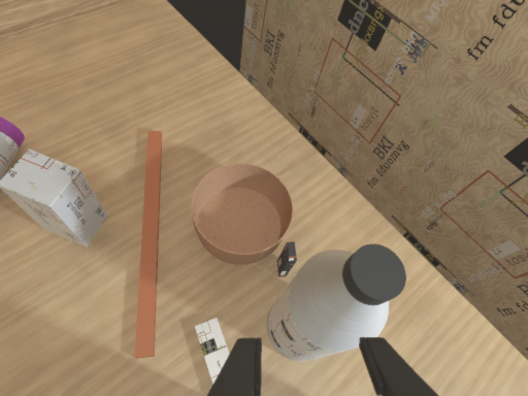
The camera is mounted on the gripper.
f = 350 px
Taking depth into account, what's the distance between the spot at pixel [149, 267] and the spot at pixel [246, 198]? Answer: about 13.0 centimeters
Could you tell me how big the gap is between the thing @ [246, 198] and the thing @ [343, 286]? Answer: about 3.9 centimeters
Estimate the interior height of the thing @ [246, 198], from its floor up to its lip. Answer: about 4.4 centimeters
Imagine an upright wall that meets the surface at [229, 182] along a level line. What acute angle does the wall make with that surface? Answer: about 9 degrees
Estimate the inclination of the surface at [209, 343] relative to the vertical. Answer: about 90 degrees
